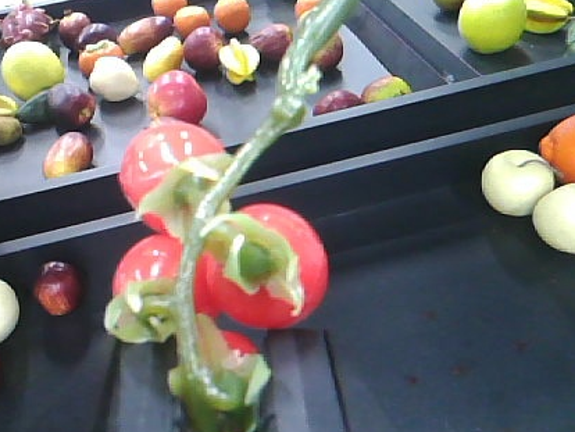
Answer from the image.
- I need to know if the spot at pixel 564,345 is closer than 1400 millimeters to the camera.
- yep
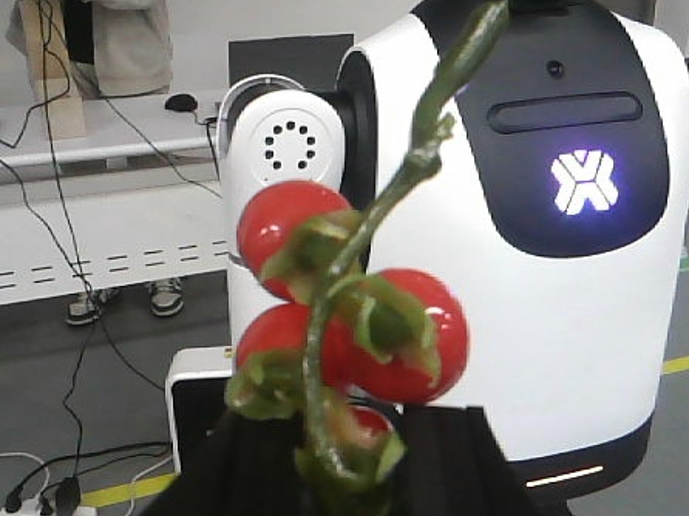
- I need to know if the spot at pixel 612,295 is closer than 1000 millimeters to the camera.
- yep
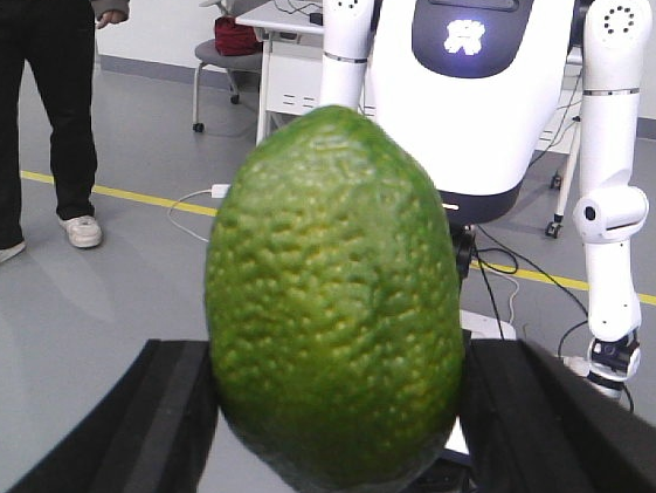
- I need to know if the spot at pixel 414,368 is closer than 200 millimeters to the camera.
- yep
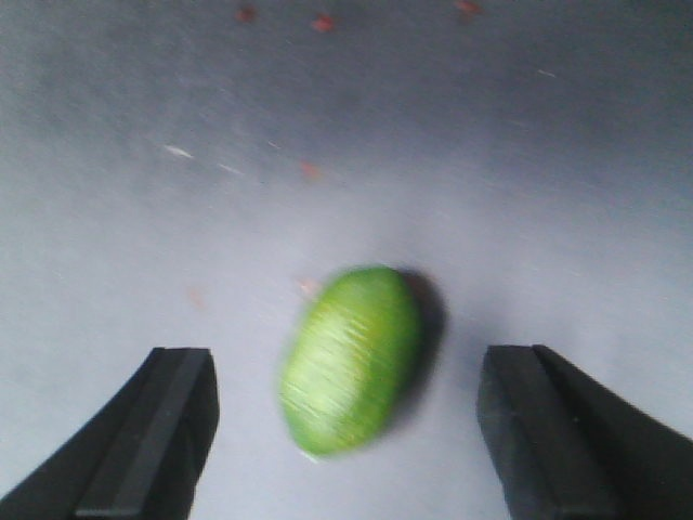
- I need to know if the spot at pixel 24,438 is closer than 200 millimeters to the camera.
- nope
